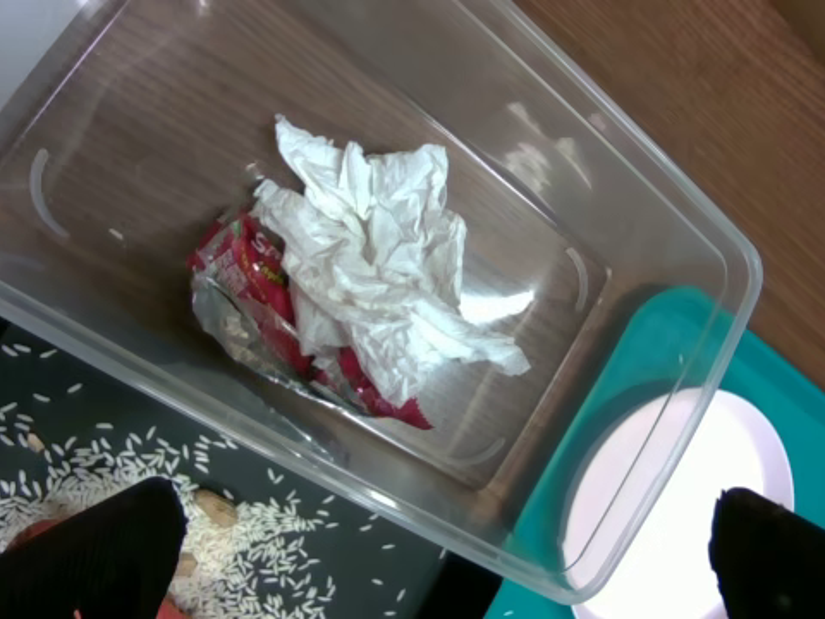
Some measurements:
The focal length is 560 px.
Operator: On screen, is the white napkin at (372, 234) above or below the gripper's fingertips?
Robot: above
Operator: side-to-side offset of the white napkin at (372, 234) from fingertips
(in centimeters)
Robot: 3.6 centimeters left
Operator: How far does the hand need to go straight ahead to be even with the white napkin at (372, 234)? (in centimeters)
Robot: 18.5 centimeters
